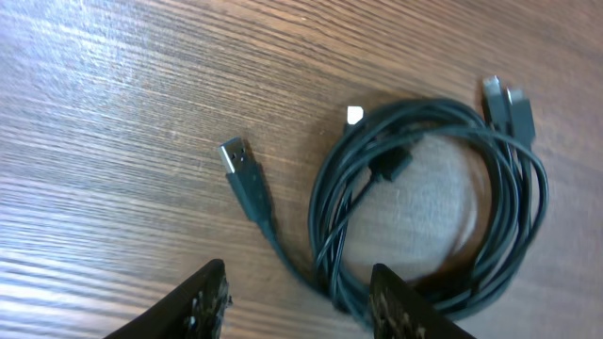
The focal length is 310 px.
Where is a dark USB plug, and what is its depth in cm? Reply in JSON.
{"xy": [243, 169], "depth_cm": 13.6}
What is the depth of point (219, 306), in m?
0.089
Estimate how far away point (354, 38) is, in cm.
14.6
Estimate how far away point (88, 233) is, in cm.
13.8
